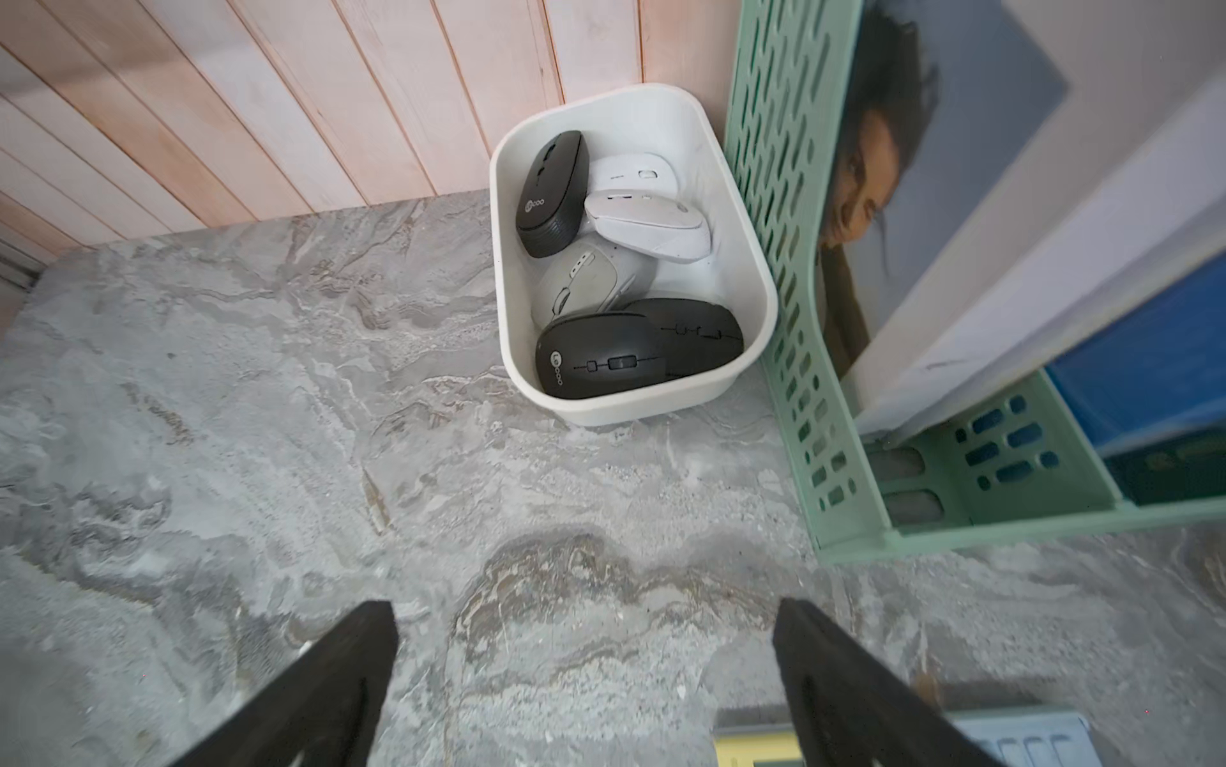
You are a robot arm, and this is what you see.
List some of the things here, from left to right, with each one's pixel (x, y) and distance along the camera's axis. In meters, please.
1. black computer mouse: [550, 211]; 0.321 m
2. black computer mouse: [583, 356]; 0.268 m
3. white computer mouse: [593, 273]; 0.311 m
4. white computer mouse: [645, 171]; 0.363 m
5. white computer mouse: [658, 225]; 0.301 m
6. white plastic bin: [667, 121]; 0.347 m
7. black computer mouse: [698, 336]; 0.288 m
8. book: [972, 132]; 0.118 m
9. green plastic file holder: [1016, 465]; 0.200 m

